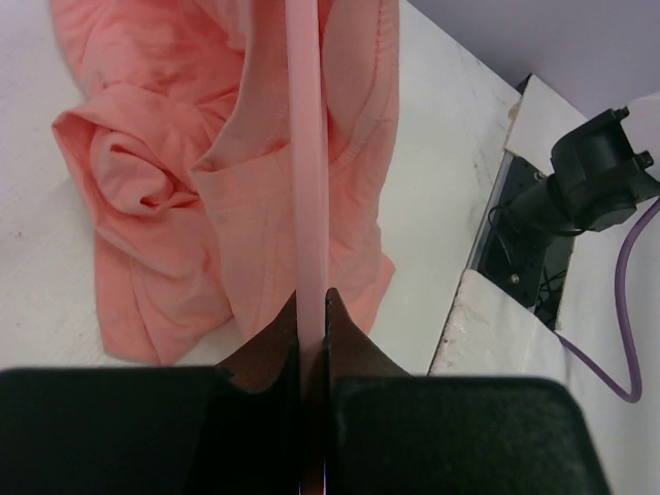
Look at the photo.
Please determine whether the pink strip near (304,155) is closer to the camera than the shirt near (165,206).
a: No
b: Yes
b
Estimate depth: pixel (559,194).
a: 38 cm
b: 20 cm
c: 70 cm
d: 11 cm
a
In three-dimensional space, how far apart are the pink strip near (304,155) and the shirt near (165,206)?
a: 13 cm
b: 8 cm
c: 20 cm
c
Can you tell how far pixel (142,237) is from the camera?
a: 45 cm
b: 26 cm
b
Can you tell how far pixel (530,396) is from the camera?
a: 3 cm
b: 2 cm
a
